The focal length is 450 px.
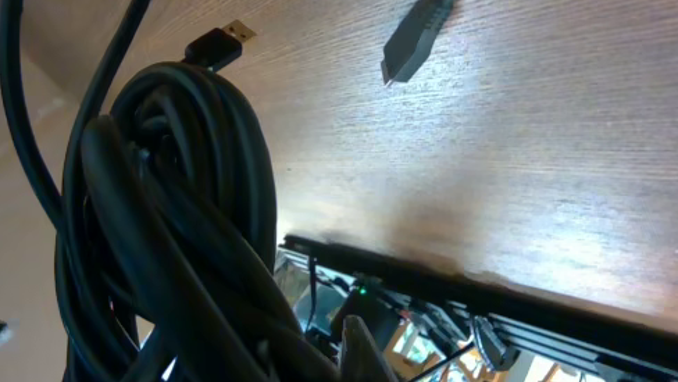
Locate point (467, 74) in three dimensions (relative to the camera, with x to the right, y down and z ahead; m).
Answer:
(0.060, -0.055, 0.210)

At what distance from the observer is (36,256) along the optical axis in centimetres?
76.5

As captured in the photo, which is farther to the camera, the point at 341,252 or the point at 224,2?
the point at 341,252

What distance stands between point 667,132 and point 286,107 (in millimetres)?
240

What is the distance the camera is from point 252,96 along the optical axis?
0.364 meters

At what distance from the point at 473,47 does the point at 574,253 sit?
15.2cm

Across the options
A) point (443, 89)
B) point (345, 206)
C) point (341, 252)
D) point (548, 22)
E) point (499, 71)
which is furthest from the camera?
point (341, 252)

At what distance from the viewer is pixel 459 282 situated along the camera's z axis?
1.349ft

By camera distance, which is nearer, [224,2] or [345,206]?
[224,2]

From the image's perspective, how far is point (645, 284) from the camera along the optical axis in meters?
0.257

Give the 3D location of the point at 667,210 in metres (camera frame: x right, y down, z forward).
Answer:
(0.148, 0.009, 0.206)

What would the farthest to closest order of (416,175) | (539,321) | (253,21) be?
1. (539,321)
2. (416,175)
3. (253,21)

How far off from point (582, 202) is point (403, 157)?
110 mm

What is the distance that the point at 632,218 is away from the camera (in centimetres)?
22.2

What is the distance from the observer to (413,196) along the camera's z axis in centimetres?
33.7

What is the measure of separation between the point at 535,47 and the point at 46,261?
0.858 m

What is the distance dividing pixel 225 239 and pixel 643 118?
0.557ft

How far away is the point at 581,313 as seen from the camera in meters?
0.324

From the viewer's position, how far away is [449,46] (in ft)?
0.668

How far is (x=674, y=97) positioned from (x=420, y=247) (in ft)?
0.861

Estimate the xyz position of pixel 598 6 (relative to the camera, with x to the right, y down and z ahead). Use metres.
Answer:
(0.088, -0.063, 0.152)

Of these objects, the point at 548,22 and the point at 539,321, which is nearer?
the point at 548,22

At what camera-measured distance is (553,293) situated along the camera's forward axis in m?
0.329
